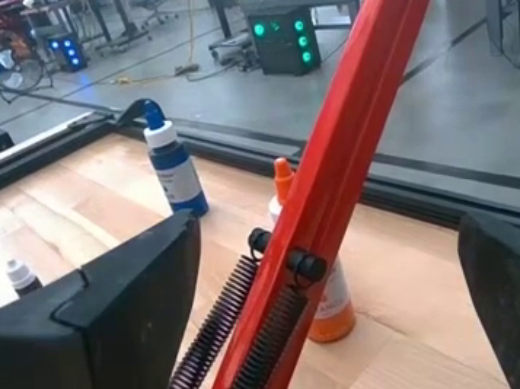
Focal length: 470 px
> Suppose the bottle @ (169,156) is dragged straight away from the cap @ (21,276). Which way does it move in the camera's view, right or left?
right
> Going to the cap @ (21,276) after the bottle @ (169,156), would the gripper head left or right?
left
